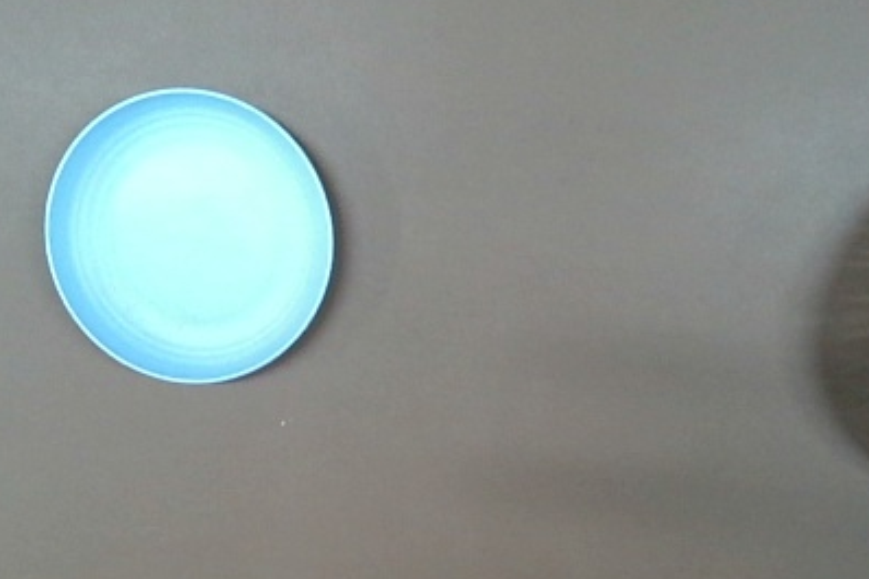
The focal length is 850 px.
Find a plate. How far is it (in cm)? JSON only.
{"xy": [186, 215], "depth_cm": 59.2}
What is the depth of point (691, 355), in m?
0.61
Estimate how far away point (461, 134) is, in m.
0.59
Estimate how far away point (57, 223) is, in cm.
58.4
